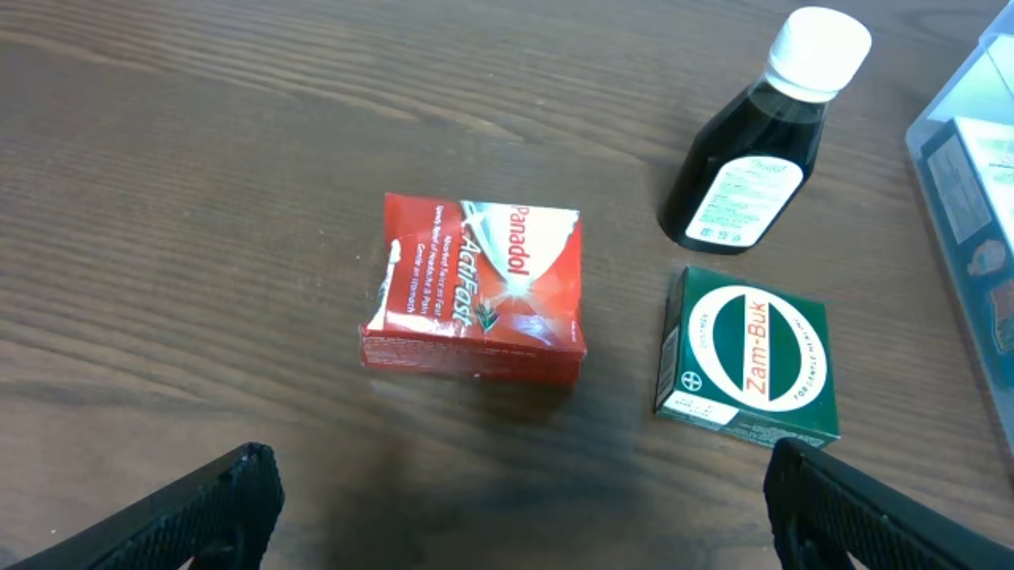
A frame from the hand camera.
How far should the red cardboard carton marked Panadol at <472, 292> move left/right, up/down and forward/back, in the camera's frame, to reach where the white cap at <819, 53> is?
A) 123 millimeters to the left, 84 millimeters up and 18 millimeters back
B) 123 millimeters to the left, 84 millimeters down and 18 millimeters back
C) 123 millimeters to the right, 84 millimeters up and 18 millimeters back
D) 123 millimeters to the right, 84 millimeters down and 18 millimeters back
C
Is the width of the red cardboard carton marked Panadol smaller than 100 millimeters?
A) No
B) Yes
B
